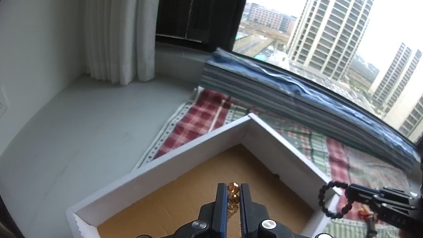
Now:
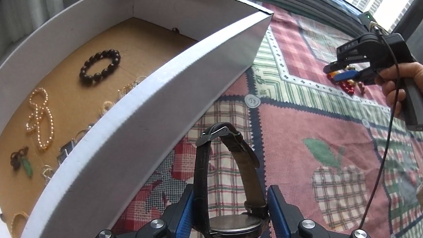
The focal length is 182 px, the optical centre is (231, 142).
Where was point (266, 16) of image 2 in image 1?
[338, 198]
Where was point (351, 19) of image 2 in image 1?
[385, 146]
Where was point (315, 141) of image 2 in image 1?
out of view
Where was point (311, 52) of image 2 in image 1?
hidden
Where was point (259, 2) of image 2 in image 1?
[324, 137]
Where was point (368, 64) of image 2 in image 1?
[389, 187]
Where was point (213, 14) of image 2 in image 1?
[307, 181]
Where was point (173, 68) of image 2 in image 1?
out of view
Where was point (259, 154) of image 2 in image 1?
out of view
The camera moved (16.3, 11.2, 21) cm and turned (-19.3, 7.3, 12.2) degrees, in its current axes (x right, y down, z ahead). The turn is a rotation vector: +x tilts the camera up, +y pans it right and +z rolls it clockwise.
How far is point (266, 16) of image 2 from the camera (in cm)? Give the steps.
In image 1: (338, 198)
Lens distortion: too large to triangulate
Depth ~ 18.9 cm
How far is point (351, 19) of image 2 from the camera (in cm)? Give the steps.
In image 1: (385, 146)
Lens distortion: too large to triangulate
Depth ~ 45.3 cm
